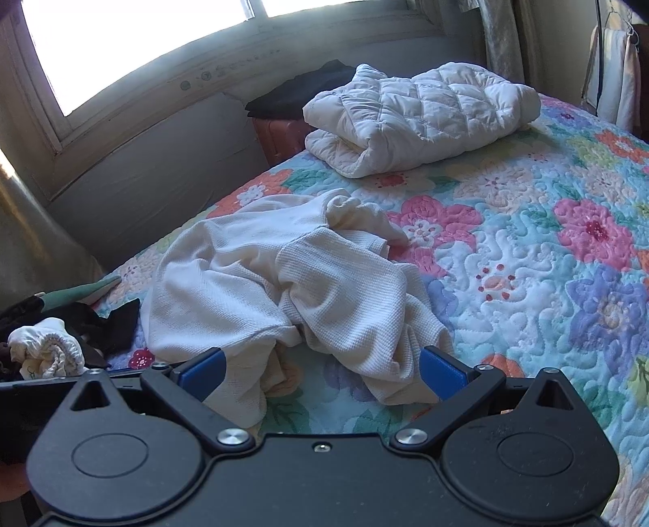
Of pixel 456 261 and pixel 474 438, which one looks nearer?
pixel 474 438

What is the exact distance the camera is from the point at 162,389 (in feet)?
0.233

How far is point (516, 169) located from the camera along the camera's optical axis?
17.10 inches

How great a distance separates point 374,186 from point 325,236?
21.2 centimetres

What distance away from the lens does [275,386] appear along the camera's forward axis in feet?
1.020

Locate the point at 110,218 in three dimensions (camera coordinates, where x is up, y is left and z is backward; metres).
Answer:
(0.202, 0.666, -0.777)

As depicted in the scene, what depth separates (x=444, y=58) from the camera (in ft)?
3.327

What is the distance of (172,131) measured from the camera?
0.743 metres

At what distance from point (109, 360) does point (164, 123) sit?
27.15 inches

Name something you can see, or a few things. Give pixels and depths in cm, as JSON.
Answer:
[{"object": "folded white quilted jacket", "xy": [422, 118], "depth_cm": 45.9}]

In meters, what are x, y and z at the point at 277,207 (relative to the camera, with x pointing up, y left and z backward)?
(0.124, 0.073, -0.490)

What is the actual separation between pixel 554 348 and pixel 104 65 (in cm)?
116.8

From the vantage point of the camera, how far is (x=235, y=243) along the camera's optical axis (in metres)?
0.390

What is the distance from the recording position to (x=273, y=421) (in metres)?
0.283

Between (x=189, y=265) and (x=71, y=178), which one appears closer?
(x=189, y=265)

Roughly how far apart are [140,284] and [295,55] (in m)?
0.829

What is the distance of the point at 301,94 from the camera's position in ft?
2.090

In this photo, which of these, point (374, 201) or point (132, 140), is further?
point (132, 140)
